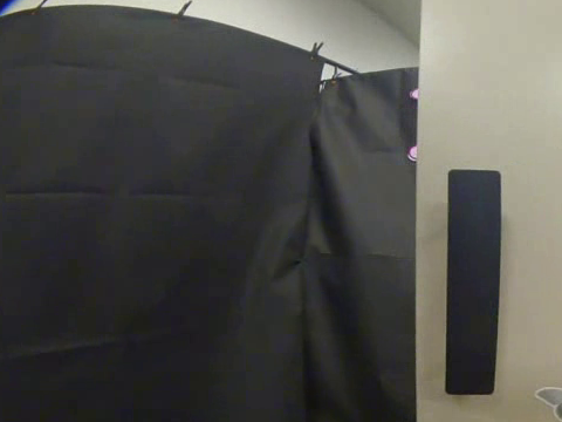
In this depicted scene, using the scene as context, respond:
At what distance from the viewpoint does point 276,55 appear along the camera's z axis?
1160mm

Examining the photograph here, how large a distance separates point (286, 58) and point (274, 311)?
35.04 inches

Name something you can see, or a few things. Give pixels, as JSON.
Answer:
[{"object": "long black vertical handle", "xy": [471, 281]}]

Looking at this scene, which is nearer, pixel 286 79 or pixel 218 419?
pixel 218 419

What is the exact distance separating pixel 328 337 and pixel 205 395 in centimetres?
39.0

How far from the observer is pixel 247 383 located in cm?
92.7

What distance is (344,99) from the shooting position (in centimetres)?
123.9

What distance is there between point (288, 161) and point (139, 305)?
1.991 feet

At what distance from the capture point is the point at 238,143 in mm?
1052

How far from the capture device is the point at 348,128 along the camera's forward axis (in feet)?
3.90

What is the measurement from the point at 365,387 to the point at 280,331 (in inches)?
11.62

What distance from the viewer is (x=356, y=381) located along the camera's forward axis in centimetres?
91.9

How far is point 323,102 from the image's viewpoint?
1.23m

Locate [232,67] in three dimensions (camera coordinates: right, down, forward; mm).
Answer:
(-184, -479, 1060)

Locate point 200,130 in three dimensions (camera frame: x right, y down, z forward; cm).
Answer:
(-22.5, -24.4, 98.7)

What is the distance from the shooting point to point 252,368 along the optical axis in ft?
3.10
